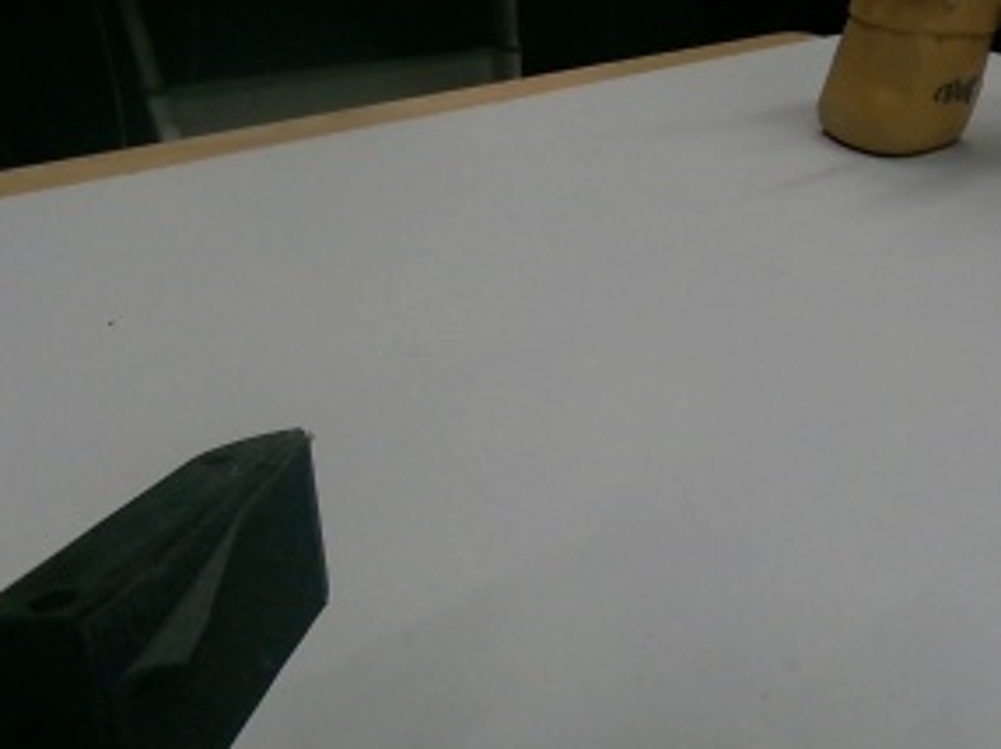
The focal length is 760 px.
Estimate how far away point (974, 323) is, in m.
0.28
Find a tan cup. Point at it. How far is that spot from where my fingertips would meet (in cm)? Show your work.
Where the fingertips would meet: pixel (682, 471), depth: about 11.4 cm
Tan cup: pixel (901, 89), depth: about 37.7 cm
Forward = object depth - fingertip depth = 37.7 - 11.4 = 26.3 cm
Right of the fingertips: about 13.2 cm
Down from the fingertips: about -17.3 cm
Distance = sqrt(forward^2 + right^2 + down^2) = sqrt(26.3^2 + 13.2^2 + (-17.3)^2) = 34.1 cm
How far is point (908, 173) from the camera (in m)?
0.39
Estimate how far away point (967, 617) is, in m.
0.17
